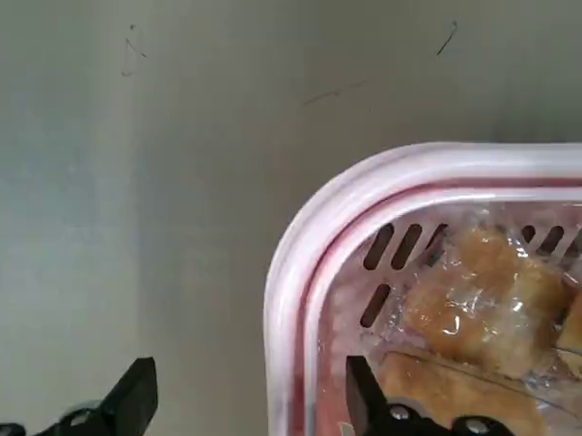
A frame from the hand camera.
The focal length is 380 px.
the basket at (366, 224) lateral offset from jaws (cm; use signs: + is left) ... -4.5
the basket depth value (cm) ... 14.9
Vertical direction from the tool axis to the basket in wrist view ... up
